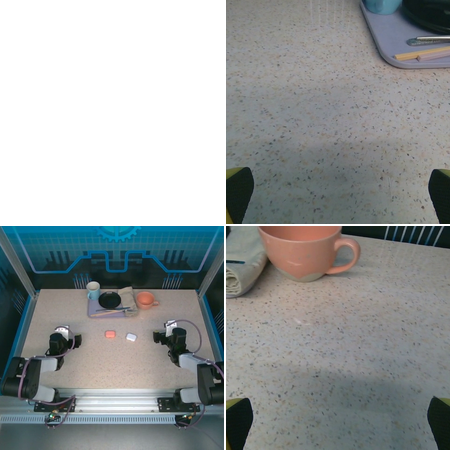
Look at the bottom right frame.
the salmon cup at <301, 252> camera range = 9.1 in
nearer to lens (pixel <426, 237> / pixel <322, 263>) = pixel <322, 263>
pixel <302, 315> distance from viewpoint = 9.9 in
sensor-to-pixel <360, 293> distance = 11.4 in
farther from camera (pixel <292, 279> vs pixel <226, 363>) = pixel <292, 279>
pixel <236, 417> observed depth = 3.2 in
